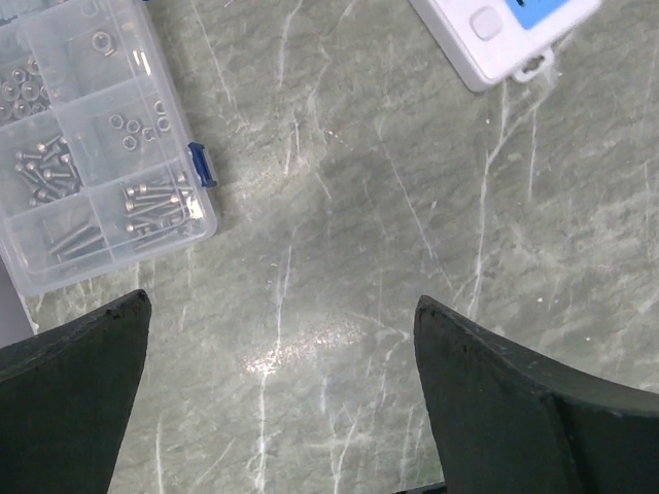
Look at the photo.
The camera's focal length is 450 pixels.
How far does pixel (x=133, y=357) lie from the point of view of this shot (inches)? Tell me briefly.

Measured from the camera, pixel (x=133, y=357) is 5.1 in away.

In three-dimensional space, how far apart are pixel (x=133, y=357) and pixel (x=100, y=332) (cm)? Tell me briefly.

Pixel (x=133, y=357) and pixel (x=100, y=332) are 2.5 cm apart.

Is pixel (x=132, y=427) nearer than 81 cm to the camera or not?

Yes.

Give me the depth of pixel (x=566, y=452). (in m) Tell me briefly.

The range from the camera to pixel (x=566, y=452) is 0.065 m.

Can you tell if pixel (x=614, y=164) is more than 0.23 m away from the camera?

Yes.

